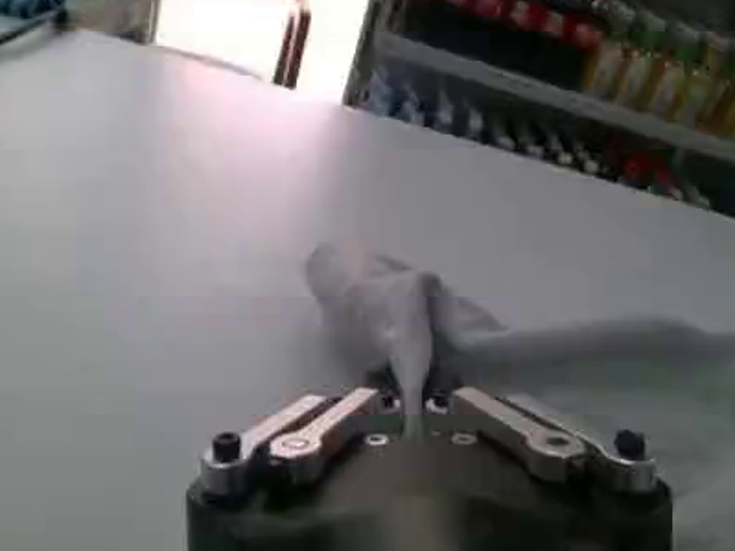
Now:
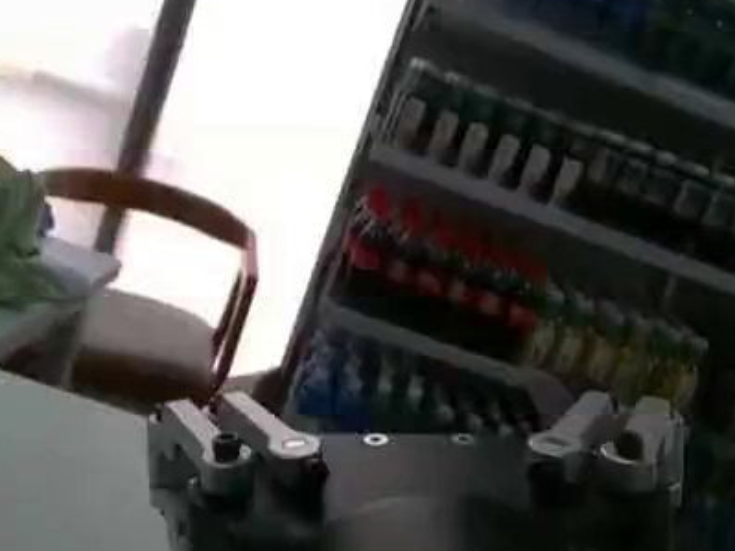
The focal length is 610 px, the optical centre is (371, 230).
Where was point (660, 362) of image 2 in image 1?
[732, 84]
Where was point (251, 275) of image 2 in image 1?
[303, 12]
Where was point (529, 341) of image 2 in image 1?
[594, 65]
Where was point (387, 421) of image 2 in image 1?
hidden
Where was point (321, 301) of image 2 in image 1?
[376, 38]
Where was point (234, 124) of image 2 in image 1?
out of view
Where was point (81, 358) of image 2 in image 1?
hidden
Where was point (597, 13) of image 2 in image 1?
out of view
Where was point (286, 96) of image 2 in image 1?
out of view
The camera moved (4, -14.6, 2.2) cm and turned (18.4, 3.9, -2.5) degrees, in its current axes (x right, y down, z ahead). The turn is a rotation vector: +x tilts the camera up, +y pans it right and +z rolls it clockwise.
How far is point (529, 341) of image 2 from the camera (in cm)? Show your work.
Same point in image 1: (594, 65)
Lens distortion: small
Corrected for the turn = (594, 65) rotated by (-18.4, -3.9, 2.5) degrees = (544, 275)
Shift in y = 275 - 341 = -66 px
Pixels from centre = 275 - 230 = 45 px
Depth = (focal length * move down - pixels from centre * move ahead) / shift = (610 * (-14.6) - 45 * 2.2) / (-66) = (-8906 - 99) / (-66) = -9005 / (-66) = 136.4 cm
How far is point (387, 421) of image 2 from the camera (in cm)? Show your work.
Same point in image 1: hidden, so can't triangulate
Depth ~ 133.8 cm
